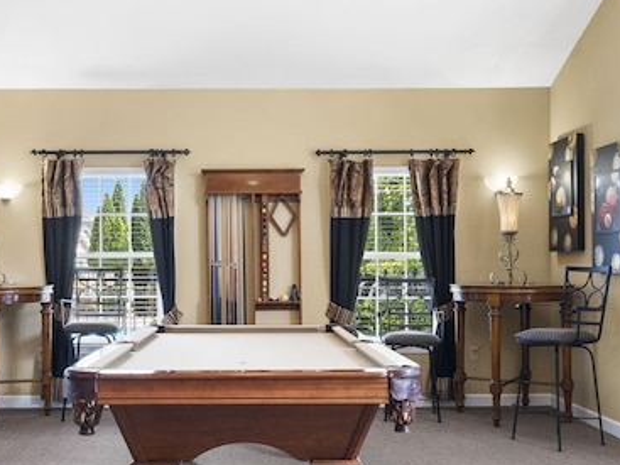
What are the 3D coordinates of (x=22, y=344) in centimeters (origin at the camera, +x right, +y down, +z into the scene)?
(-248, 96, 615)

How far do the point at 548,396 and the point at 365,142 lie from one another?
2.70m

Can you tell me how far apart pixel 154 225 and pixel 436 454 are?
117 inches

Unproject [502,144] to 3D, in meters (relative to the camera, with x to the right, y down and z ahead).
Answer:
(1.68, -0.77, 6.66)

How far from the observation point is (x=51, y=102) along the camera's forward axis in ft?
20.7

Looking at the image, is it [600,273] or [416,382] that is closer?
[416,382]

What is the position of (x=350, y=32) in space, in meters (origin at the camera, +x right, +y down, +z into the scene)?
(0.32, -1.60, 6.02)

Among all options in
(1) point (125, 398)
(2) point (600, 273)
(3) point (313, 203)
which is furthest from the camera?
(3) point (313, 203)

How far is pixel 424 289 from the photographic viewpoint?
6581 millimetres

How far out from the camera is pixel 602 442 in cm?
510

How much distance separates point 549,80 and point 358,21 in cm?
188

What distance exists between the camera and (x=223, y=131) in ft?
21.1

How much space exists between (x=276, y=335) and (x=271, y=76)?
2903 mm

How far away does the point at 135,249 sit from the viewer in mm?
6426

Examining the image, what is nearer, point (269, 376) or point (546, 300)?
point (269, 376)

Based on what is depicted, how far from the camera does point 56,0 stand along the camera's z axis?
5.48 metres

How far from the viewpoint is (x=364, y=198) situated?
642 centimetres

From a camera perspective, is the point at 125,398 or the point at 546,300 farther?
the point at 546,300

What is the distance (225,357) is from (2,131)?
4.05 meters

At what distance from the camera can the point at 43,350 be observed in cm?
594

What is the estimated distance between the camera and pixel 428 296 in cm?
652

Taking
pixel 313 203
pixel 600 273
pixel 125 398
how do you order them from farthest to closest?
pixel 313 203, pixel 600 273, pixel 125 398

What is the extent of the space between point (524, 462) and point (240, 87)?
378cm
